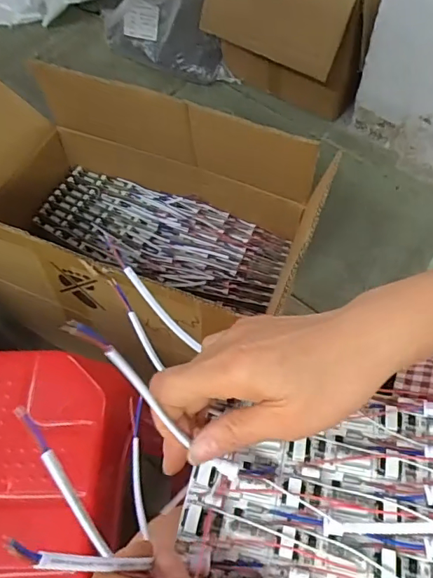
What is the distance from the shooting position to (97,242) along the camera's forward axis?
0.818 m

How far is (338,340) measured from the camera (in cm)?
25.3

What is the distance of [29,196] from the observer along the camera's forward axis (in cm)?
84.9

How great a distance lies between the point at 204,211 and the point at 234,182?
0.105m

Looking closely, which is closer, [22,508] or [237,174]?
[22,508]

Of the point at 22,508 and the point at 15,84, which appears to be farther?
the point at 15,84

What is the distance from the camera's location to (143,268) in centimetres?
79.0

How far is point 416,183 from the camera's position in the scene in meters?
1.117

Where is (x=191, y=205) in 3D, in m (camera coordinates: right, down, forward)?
(-0.044, -0.148, 0.849)

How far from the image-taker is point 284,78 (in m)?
1.148

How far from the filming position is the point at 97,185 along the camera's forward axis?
0.872 metres

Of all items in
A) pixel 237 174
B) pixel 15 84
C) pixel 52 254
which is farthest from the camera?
pixel 15 84

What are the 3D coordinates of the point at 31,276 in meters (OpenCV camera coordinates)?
(-0.236, -0.017, 0.629)

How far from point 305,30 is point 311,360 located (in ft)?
2.915

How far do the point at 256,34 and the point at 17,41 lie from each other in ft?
2.245

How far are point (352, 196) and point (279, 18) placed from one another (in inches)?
16.39

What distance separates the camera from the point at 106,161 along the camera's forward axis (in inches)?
33.08

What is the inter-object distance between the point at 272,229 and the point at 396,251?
360mm

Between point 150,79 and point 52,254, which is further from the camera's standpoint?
point 150,79

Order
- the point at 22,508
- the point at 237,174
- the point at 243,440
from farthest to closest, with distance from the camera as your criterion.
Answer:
the point at 237,174 → the point at 22,508 → the point at 243,440

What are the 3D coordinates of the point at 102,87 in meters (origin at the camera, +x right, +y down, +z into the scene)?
(-0.161, -0.285, 0.667)

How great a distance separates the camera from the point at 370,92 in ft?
3.389

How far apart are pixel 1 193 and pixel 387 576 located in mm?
791
